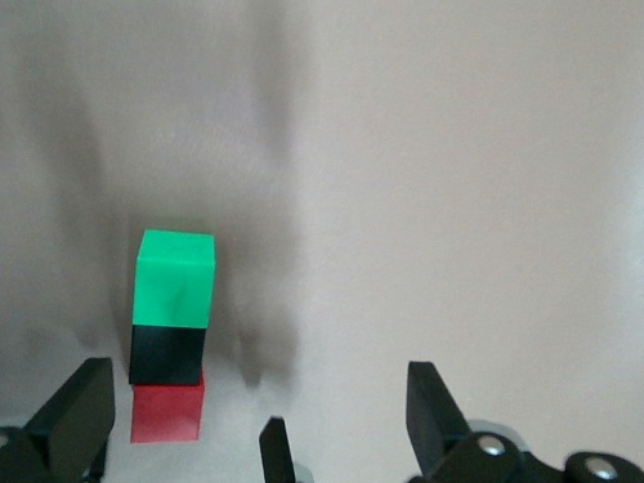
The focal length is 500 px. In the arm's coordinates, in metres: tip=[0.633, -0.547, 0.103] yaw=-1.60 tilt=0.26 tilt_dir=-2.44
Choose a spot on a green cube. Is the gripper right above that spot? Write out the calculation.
Green cube: at (177, 262)
Going straight down, the gripper lands at: (238, 265)
Gap right in the picture ~ -0.029 m
Gap up in the picture ~ 0.022 m
Picture right, in the arm's axes = (cos(yaw), sin(yaw)) = (cos(-1.60), sin(-1.60)) = (-0.029, -1.000)
Picture up, in the arm's axes = (-sin(yaw), cos(yaw)) = (1.000, -0.029)
Move = gap right * picture right + gap up * picture up = -0.029 * (-0.029, -1.000) + 0.022 * (1.000, -0.029) = (0.023, 0.028) m
Goal = tip + move = (0.633, -0.547) + (0.023, 0.028) = (0.656, -0.519) m
Length of the move = sqrt(0.023**2 + 0.028**2) = 0.036 m
Lined up (within 0.02 m)? 0.036 >= 0.02, so no
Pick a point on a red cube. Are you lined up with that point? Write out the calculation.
Red cube: at (165, 410)
Going straight down, the gripper lands at: (238, 265)
Gap right in the picture ~ -0.041 m
Gap up in the picture ~ -0.056 m
Picture right, in the arm's axes = (cos(yaw), sin(yaw)) = (cos(-1.60), sin(-1.60)) = (-0.029, -1.000)
Picture up, in the arm's axes = (-sin(yaw), cos(yaw)) = (1.000, -0.029)
Move = gap right * picture right + gap up * picture up = -0.041 * (-0.029, -1.000) + (-0.056) * (1.000, -0.029) = (-0.055, 0.043) m
Goal = tip + move = (0.633, -0.547) + (-0.055, 0.043) = (0.578, -0.504) m
Length of the move = sqrt((-0.055)**2 + 0.043**2) = 0.070 m
Lined up (within 0.02 m)? 0.070 >= 0.02, so no
